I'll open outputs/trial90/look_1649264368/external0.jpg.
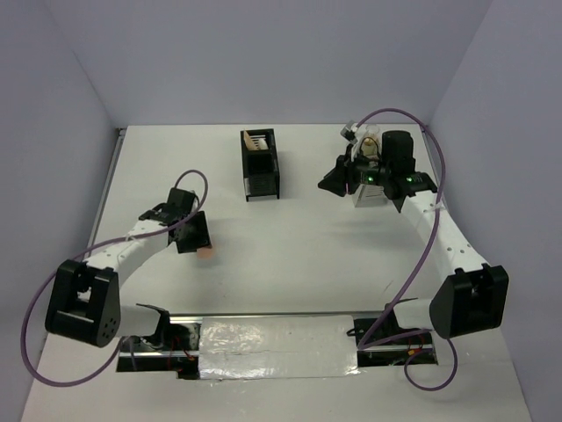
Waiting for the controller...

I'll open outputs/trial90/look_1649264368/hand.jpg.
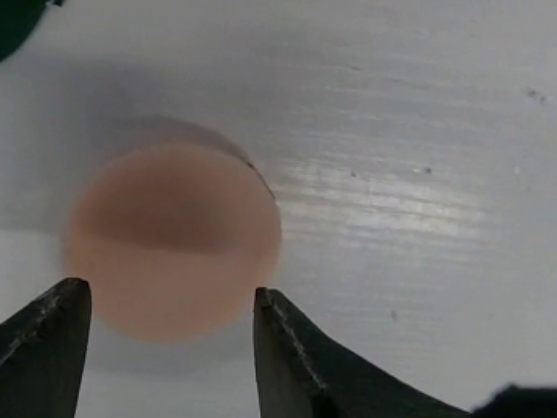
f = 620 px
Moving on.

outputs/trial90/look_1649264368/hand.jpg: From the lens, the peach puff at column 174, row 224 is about 161 mm away.
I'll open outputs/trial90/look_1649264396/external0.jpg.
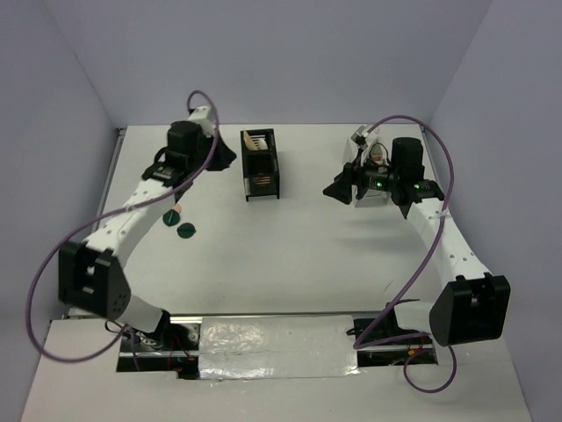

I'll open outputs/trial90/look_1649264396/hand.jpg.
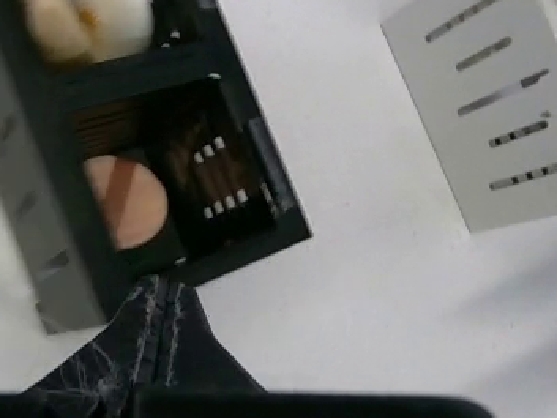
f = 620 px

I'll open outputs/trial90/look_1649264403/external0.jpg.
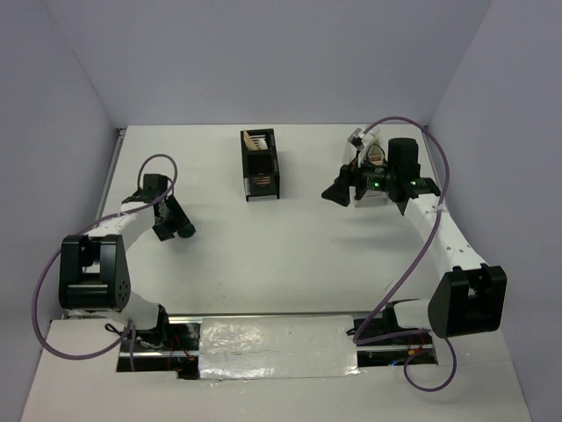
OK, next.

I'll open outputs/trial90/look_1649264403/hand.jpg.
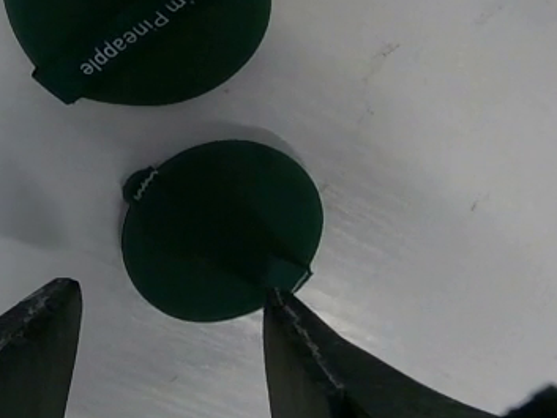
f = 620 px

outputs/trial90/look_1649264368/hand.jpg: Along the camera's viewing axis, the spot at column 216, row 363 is 194 mm out.
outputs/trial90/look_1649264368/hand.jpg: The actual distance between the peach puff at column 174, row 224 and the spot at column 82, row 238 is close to 24 mm.
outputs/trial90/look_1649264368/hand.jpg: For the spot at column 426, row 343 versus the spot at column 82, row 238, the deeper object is the spot at column 426, row 343.
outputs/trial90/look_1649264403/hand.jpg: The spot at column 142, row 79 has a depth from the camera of 130 mm.
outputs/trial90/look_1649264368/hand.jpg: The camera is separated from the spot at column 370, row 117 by 168 mm.
